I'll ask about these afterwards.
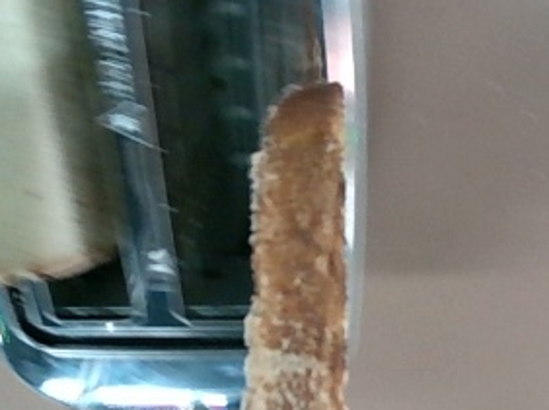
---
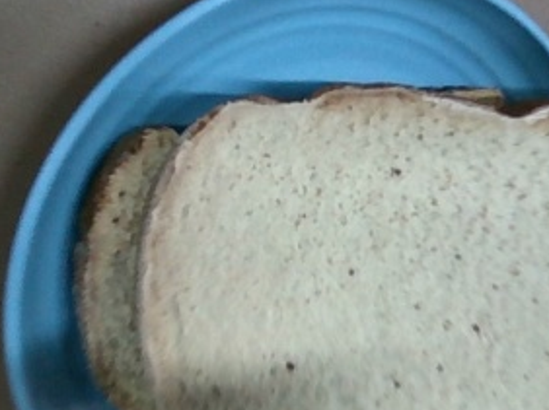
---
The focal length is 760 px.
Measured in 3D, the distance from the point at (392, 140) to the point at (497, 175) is 2.9 centimeters.
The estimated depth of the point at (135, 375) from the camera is 22.0 centimeters.
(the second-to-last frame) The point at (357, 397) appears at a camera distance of 55.0 centimeters.
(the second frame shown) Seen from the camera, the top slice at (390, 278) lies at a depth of 19.6 centimeters.
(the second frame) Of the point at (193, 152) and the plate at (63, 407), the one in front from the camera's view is the point at (193, 152).
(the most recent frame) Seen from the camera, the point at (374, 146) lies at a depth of 18.9 centimeters.
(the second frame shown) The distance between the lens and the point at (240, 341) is 19.7 centimeters.
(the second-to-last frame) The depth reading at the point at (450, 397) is 54.0 centimeters.
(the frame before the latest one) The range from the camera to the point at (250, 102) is 25.9 centimeters.
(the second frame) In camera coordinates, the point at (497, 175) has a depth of 19.1 centimeters.
